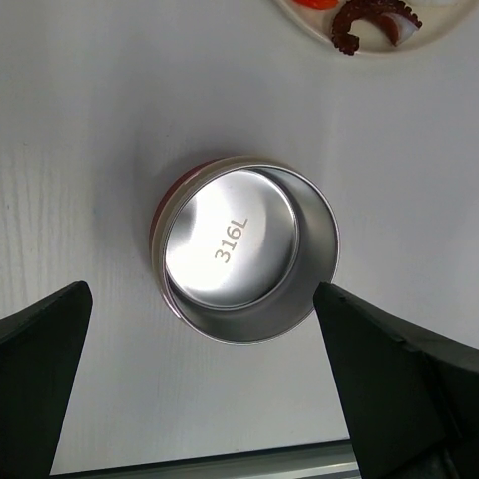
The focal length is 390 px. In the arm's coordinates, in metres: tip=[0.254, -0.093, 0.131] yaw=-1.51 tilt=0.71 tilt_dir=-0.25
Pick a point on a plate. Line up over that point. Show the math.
Plate: pixel (440, 20)
Where the gripper would land: (162, 237)
Offset right in the picture ≈ 0.194 m
Offset up in the picture ≈ 0.149 m
Picture right, in the arm's axes = (cos(yaw), sin(yaw)) = (cos(-1.51), sin(-1.51)) = (0.061, -0.998)
Picture up, in the arm's axes = (-sin(yaw), cos(yaw)) = (0.998, 0.061)
Move = offset right * picture right + offset up * picture up = 0.194 * (0.061, -0.998) + 0.149 * (0.998, 0.061) = (0.161, -0.185) m
New position = tip + move = (0.254, -0.093) + (0.161, -0.185) = (0.415, -0.278) m
Length of the move = sqrt(0.161^2 + (-0.185)^2) = 0.245 m
Lined up before the move (within 0.02 m)? 0.245 >= 0.02, so no
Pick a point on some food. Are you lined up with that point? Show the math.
Food: pixel (393, 22)
Where the gripper would land: (162, 237)
Offset right in the picture ≈ 0.148 m
Offset up in the picture ≈ 0.140 m
Picture right, in the arm's axes = (cos(yaw), sin(yaw)) = (cos(-1.51), sin(-1.51)) = (0.061, -0.998)
Picture up, in the arm's axes = (-sin(yaw), cos(yaw)) = (0.998, 0.061)
Move = offset right * picture right + offset up * picture up = 0.148 * (0.061, -0.998) + 0.140 * (0.998, 0.061) = (0.149, -0.139) m
New position = tip + move = (0.254, -0.093) + (0.149, -0.139) = (0.403, -0.232) m
Length of the move = sqrt(0.149^2 + (-0.139)^2) = 0.204 m
Lined up (within 0.02 m)? 0.204 >= 0.02, so no
